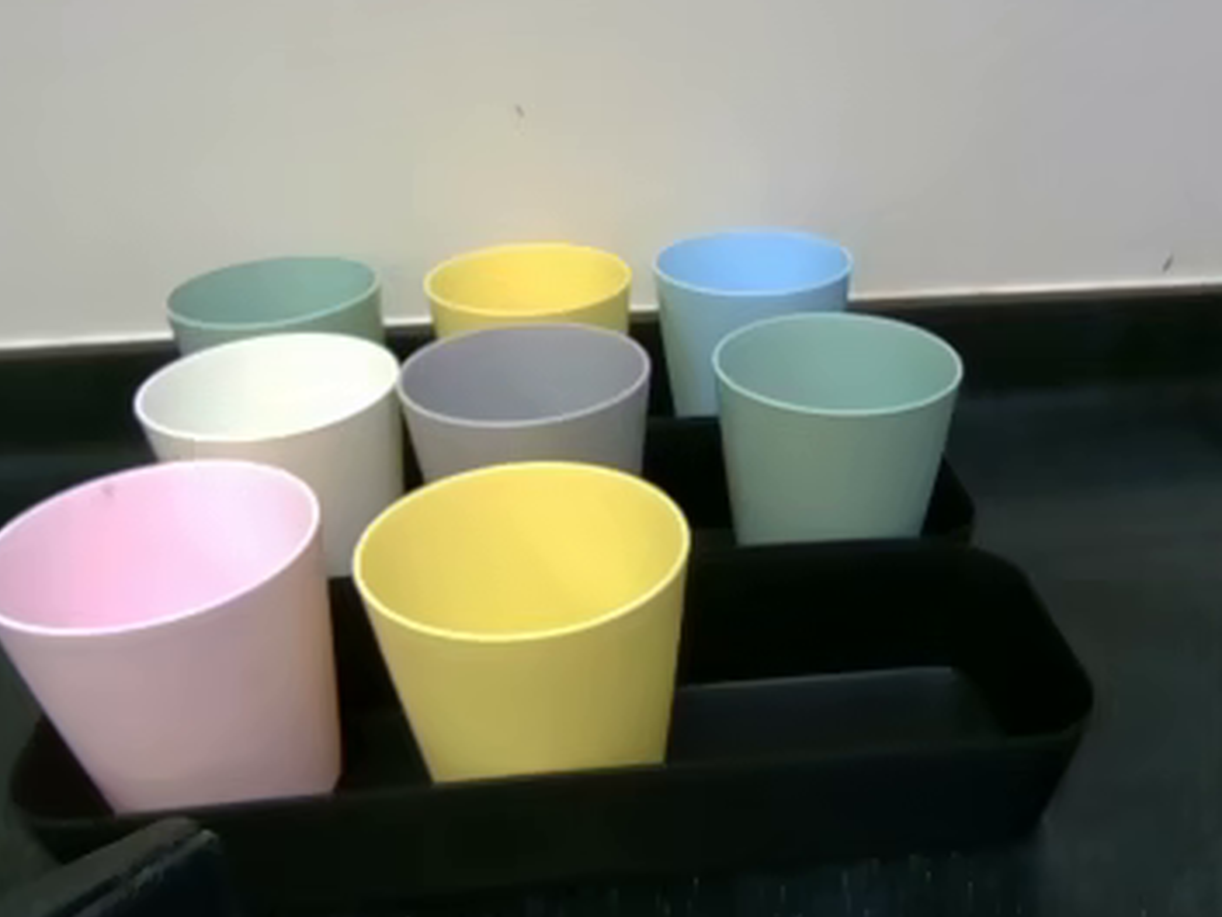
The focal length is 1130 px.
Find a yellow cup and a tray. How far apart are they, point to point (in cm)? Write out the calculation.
Yellow cup: pixel (515, 567), depth ≈ 29.9 cm
Tray: pixel (880, 686), depth ≈ 34.5 cm
Gap in the image plane ≈ 11.0 cm
Depth gap = 34.5 - 29.9 = 4.6 cm
Distance = √(gap in the image plane² + depth gap²) = √(11.0² + 4.6²) = 11.9 cm
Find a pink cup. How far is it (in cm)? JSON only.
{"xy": [147, 585], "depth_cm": 28.8}
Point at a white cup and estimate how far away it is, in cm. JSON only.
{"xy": [279, 397], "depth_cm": 35.6}
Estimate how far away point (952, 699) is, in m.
0.341
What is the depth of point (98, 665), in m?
0.233
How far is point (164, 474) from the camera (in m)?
0.288
